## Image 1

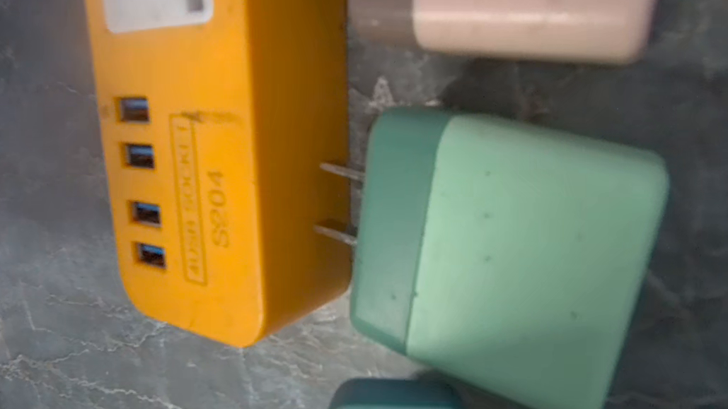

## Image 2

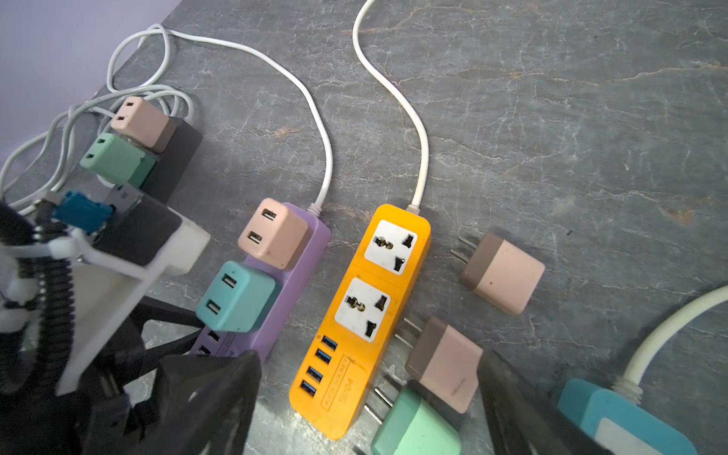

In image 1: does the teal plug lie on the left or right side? Right
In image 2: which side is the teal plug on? Left
